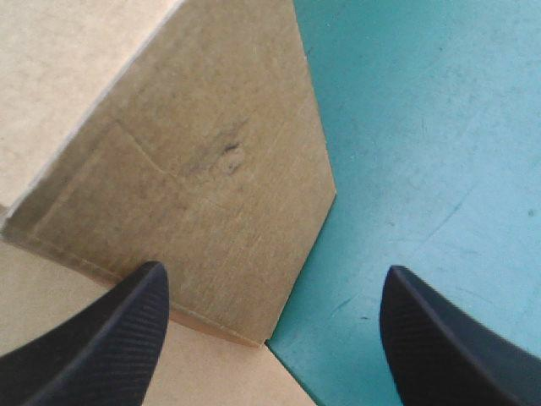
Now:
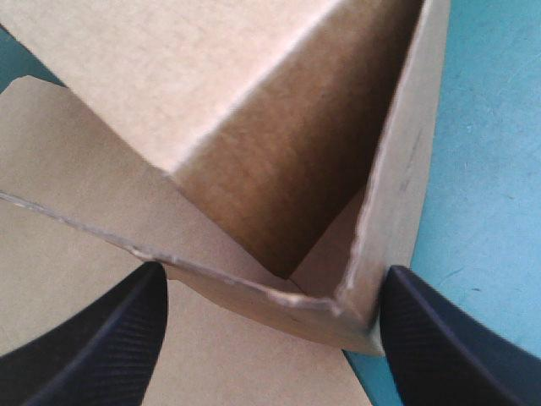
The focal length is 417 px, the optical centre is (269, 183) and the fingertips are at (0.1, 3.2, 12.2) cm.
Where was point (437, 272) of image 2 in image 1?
[329, 303]
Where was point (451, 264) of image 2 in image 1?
[342, 294]
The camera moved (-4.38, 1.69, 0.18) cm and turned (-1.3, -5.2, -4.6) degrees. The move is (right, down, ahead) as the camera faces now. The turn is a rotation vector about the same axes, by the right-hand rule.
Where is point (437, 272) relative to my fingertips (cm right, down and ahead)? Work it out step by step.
Same point in image 1: (329, 303)
Lens distortion: small
With the camera's turn undone = (329, 303) rotated by (1.3, 5.2, 4.6) degrees = (358, 301)
Disparity in x = 358 − 437 = -79 px
Pixels from centre = 358 − 269 = 89 px
Depth = (focal length × move right − pixels from centre × move ahead) ÷ disparity = (417 × (-4.38) − 89 × 0.18) ÷ (-79) = (-1826.46 − 16.02) ÷ (-79) = -1842.48 ÷ (-79) = 23.3 cm
Right of the camera = (x − centre x) × depth ÷ focal length = (437 − 269) × 23.3 ÷ 417 = 9.4 cm
Down from the camera = (y − centre y) × depth ÷ focal length = (272 − 183) × 23.3 ÷ 417 = 5.0 cm
From the fingertips = (right, down, depth) − fingertips = (9.4, 5.0, 23.3) − (0.1, 3.2, 12.2) = (9.3, 1.8, 11.1) cm
Would closing now pinch that exact spot? no
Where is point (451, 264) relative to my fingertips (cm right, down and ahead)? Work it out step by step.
Same point in image 1: (342, 294)
Lens distortion: small
With the camera's turn undone = (342, 294) rotated by (1.3, 5.2, 4.6) degrees = (372, 293)
Disparity in x = 372 − 451 = -79 px
Pixels from centre = 372 − 269 = 103 px
Depth = (focal length × move right − pixels from centre × move ahead) ÷ disparity = (417 × (-4.38) − 103 × 0.18) ÷ (-79) = (-1826.46 − 18.54) ÷ (-79) = -1845 ÷ (-79) = 23.4 cm
Right of the camera = (x − centre x) × depth ÷ focal length = (451 − 269) × 23.4 ÷ 417 = 10.2 cm
Down from the camera = (y − centre y) × depth ÷ focal length = (264 − 183) × 23.4 ÷ 417 = 4.5 cm
From the fingertips = (right, down, depth) − fingertips = (10.2, 4.5, 23.4) − (0.1, 3.2, 12.2) = (10.1, 1.3, 11.2) cm
Would closing now pinch that exact spot? no
